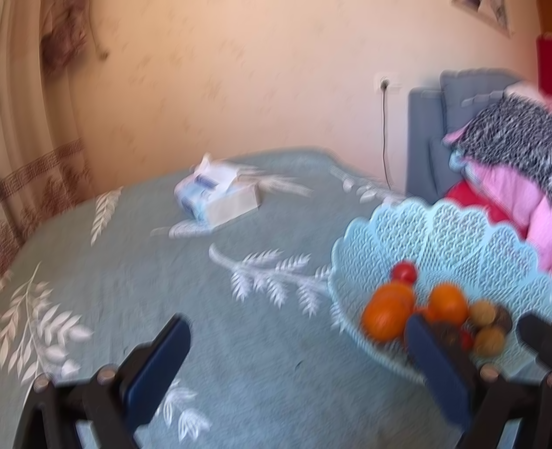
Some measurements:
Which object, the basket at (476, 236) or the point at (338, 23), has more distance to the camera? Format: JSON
{"result": "point at (338, 23)"}
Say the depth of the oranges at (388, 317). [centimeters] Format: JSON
{"result_cm": 16.8}
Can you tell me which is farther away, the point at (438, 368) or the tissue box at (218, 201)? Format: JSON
{"result": "tissue box at (218, 201)"}
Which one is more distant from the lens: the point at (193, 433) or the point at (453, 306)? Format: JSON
{"result": "point at (453, 306)"}
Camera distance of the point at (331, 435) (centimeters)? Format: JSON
{"result_cm": 13.9}
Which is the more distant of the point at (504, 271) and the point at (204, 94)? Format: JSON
{"result": "point at (204, 94)"}
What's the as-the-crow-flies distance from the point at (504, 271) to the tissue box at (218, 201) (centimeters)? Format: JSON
{"result_cm": 37.5}
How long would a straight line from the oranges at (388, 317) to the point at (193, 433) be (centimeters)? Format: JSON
{"result_cm": 17.0}
